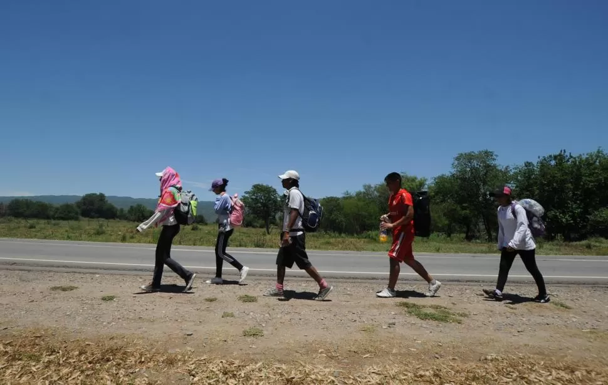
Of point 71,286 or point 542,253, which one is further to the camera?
point 542,253

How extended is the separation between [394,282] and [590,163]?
3809cm

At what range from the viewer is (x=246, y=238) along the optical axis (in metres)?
24.1

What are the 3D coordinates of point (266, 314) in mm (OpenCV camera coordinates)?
(-473, 1547, 5109)

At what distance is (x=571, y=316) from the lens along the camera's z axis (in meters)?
5.44

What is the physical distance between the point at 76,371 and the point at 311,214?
3456 mm

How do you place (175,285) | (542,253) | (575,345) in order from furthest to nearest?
(542,253)
(175,285)
(575,345)

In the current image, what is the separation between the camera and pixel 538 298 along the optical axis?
6254 mm

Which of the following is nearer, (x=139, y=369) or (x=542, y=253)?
(x=139, y=369)

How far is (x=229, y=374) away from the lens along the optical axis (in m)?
3.48

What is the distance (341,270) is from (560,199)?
3209 cm

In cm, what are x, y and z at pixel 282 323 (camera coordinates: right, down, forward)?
(-25, 155, 475)

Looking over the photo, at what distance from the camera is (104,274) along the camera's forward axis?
8.32m

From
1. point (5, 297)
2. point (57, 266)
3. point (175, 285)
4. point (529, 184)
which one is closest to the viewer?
point (5, 297)

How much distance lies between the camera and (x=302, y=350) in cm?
395

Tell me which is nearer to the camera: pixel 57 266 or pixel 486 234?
pixel 57 266

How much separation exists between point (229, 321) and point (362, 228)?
5461 centimetres

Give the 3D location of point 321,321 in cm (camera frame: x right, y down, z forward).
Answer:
(22, 156, 488)

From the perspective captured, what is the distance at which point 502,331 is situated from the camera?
4680mm

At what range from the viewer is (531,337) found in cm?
450

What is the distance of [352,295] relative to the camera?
662 centimetres

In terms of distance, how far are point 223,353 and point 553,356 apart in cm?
320

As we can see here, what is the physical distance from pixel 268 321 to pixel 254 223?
6954cm
